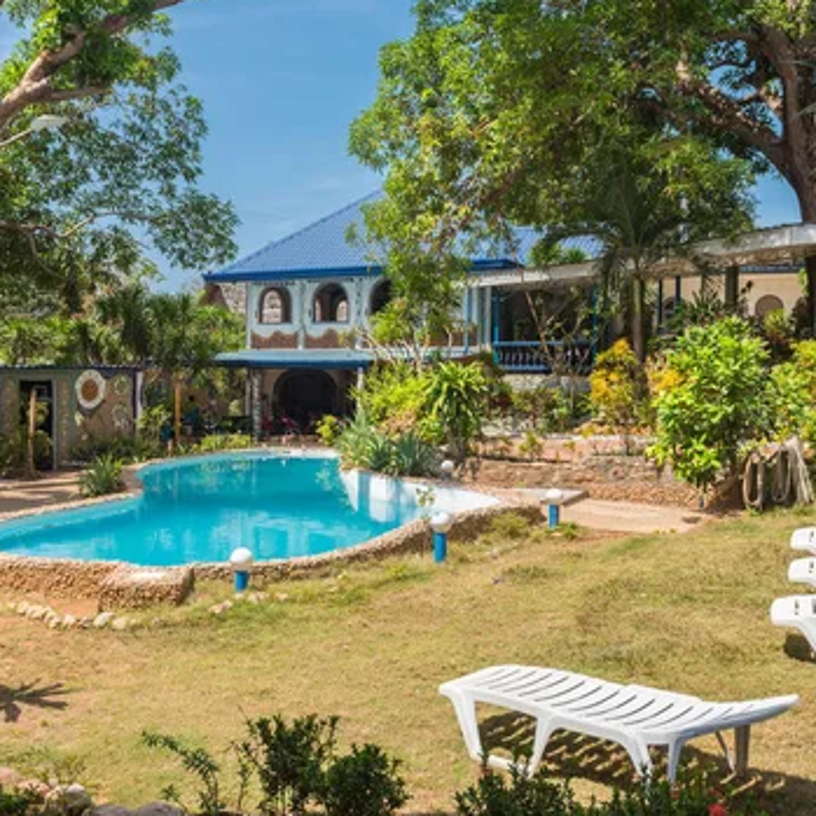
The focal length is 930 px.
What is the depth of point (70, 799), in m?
4.45
